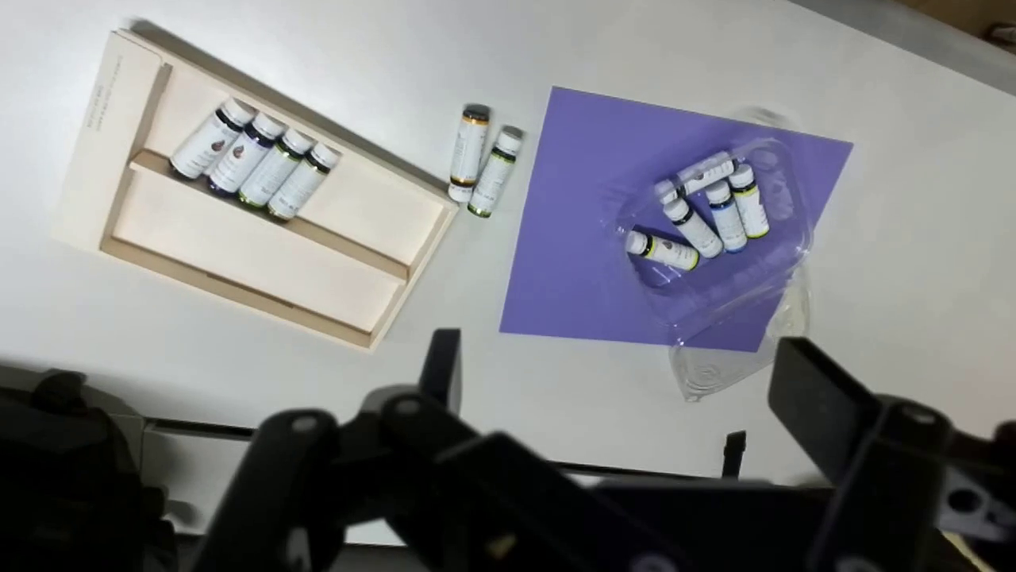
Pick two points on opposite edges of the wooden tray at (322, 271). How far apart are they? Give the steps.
Real span ≈ 18.9 cm
Opposite edges: (221, 296), (291, 101)
Span in the image = √((291 - 221)² + (296 - 101)²) = 207 px
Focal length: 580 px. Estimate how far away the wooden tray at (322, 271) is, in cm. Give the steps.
Depth = focal length × real span / span in the image = 580 × 18.9 / 207 = 53.0 cm
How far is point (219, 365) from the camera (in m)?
0.587
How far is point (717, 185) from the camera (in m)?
0.575
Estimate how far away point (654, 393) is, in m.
0.721
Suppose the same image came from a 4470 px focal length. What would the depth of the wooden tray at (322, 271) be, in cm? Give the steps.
Depth = focal length × real span / span in the image = 4470 × 18.9 / 207 = 408.1 cm
